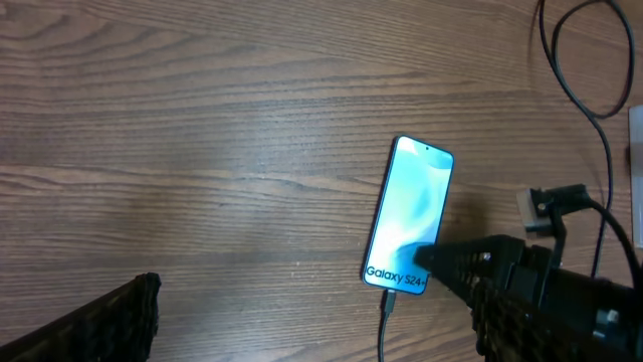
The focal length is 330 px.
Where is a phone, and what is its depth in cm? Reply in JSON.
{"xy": [420, 164], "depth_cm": 34.6}
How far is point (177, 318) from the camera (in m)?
0.276
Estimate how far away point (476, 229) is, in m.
0.379
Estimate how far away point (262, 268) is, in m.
0.300
